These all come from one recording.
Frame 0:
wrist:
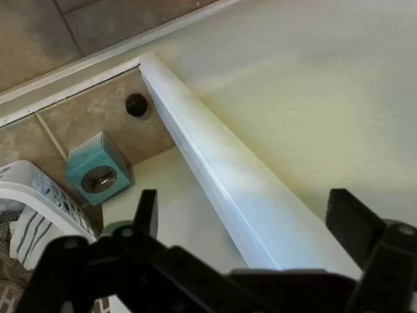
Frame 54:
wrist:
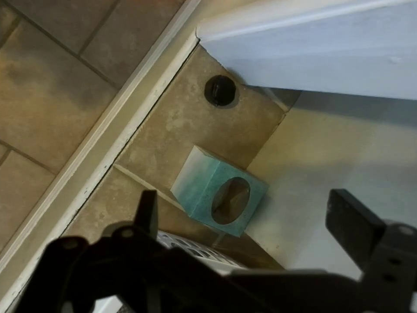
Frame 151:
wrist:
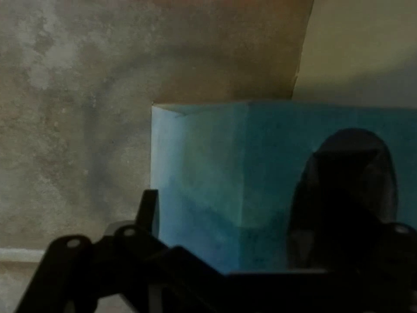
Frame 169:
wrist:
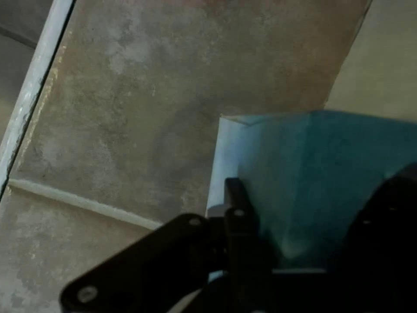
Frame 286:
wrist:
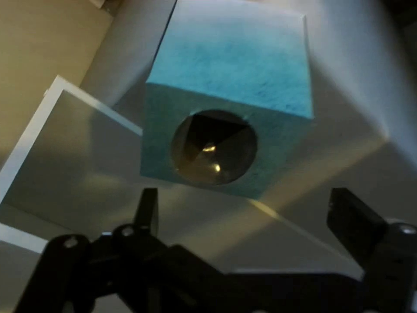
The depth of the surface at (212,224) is 54 centimeters.
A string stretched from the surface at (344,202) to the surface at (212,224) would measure 41 centimeters.
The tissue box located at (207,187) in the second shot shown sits 54 centimeters from the camera.
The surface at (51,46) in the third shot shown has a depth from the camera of 20 centimeters.
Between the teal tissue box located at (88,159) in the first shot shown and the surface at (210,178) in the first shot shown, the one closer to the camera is the surface at (210,178) in the first shot shown.
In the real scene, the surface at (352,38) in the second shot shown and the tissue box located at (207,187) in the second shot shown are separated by 31 centimeters, point to point.
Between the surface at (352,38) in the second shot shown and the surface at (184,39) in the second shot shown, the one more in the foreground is the surface at (352,38) in the second shot shown.
